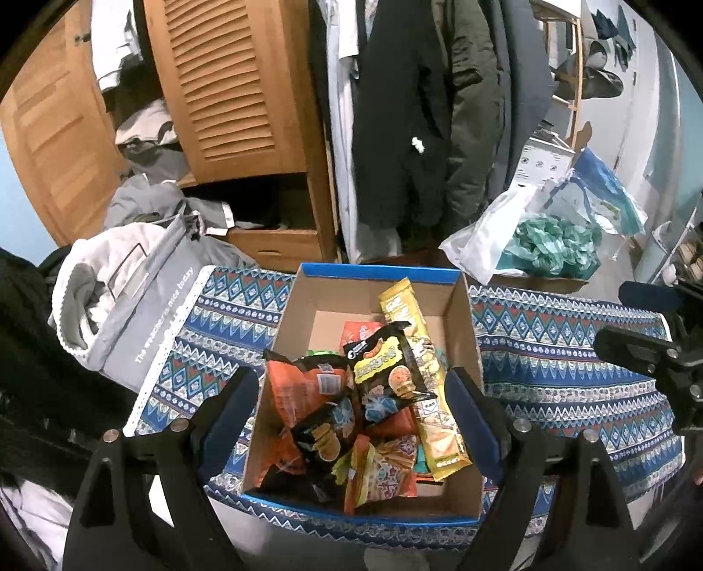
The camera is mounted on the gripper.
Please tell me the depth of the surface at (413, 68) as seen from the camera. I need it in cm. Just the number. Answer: 37.5
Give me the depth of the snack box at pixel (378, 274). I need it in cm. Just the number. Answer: 36.4
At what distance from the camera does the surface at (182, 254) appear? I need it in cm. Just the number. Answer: 47.1
